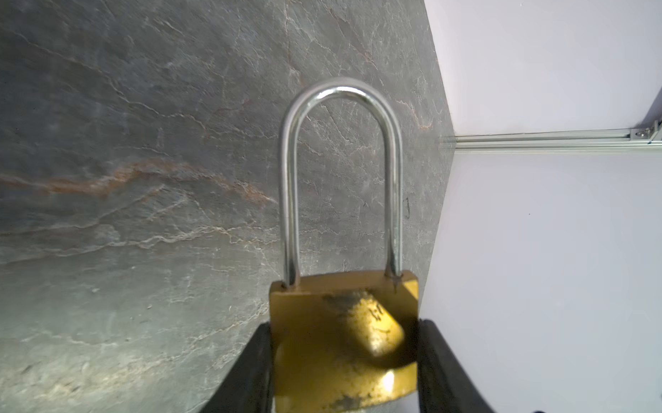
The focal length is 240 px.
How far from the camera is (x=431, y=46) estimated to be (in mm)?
430

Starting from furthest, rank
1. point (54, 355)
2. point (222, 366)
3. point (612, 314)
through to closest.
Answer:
point (612, 314), point (222, 366), point (54, 355)

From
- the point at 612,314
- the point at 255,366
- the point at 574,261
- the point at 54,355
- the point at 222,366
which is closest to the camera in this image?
the point at 255,366

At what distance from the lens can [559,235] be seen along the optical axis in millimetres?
526

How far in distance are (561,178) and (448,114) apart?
1.012 ft

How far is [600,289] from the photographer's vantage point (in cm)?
46.6

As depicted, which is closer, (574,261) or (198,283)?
(198,283)

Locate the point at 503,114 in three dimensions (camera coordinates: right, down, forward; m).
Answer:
(0.432, -0.216, 0.581)

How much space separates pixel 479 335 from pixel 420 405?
58.2 cm

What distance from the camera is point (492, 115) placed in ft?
1.959

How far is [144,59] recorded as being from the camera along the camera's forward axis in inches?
5.03

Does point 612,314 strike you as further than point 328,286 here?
Yes

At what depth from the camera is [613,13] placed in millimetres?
349

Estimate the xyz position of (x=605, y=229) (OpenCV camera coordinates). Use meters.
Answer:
(0.583, 0.046, 0.489)

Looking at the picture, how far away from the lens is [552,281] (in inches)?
19.97

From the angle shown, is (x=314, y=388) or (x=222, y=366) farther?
(x=222, y=366)

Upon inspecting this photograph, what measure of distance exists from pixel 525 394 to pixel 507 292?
18.1cm

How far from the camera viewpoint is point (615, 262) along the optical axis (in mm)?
466

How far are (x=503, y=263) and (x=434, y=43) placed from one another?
489 mm

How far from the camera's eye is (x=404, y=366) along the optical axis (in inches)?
3.59

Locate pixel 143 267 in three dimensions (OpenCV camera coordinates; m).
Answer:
(-0.104, 0.032, 0.138)

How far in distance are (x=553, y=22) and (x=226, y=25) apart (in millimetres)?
530

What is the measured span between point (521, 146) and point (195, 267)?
768 mm
